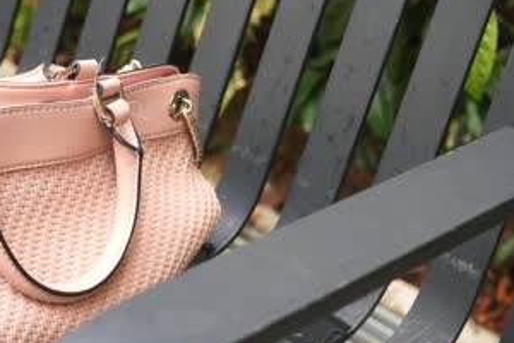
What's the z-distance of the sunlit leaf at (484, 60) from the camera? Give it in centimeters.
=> 174.1cm.
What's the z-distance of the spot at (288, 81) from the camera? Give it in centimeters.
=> 150.7cm.
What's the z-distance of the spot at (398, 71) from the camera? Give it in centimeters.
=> 196.7cm.
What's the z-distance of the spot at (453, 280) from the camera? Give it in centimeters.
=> 138.5cm.
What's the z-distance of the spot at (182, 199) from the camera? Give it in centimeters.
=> 137.9cm.
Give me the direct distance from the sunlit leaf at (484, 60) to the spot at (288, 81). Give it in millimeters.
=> I get 317mm.
